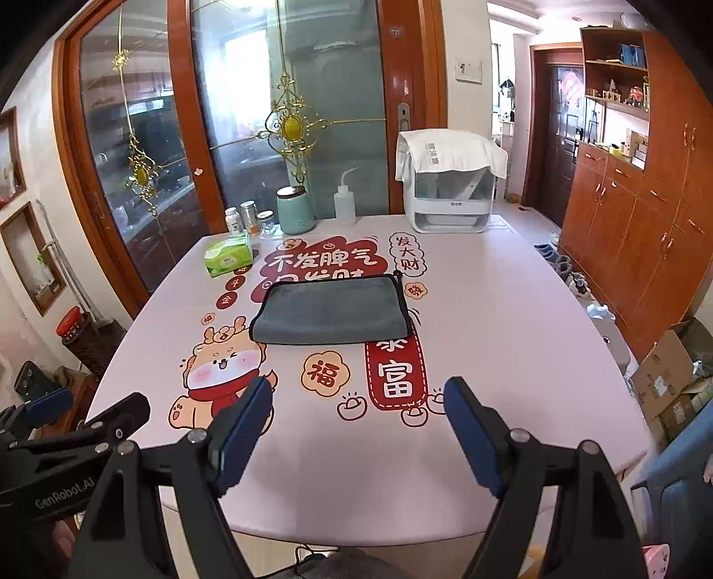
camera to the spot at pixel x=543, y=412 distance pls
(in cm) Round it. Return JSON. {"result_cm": 34}
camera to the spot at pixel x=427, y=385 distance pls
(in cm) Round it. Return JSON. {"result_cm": 41}
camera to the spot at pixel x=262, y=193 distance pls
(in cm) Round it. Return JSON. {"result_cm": 87}
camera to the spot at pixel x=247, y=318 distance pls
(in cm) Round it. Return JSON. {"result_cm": 55}
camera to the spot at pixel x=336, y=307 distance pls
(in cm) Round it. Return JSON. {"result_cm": 55}
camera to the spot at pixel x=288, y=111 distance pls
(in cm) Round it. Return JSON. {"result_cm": 68}
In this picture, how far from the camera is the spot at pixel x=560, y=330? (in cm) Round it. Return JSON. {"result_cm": 45}
